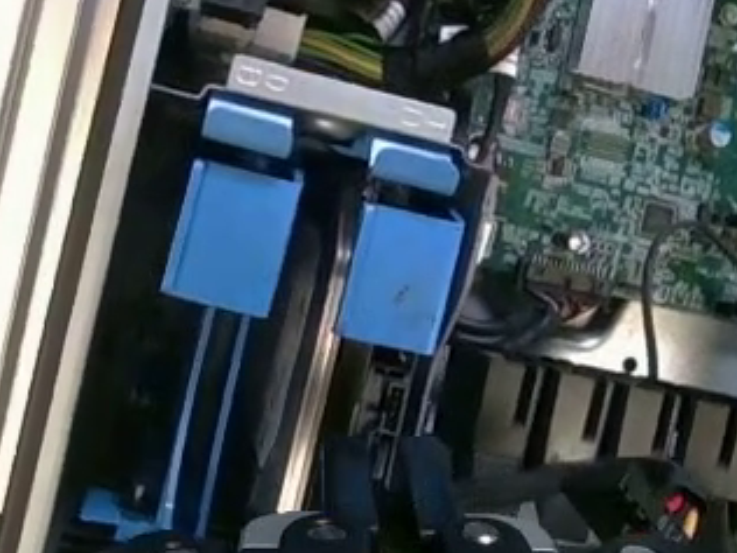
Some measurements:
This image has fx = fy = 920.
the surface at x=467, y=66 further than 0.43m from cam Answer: No.
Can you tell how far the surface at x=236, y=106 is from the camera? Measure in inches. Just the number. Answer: 6.6
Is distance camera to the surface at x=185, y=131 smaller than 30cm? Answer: Yes.
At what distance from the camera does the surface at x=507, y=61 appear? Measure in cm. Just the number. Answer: 26.6
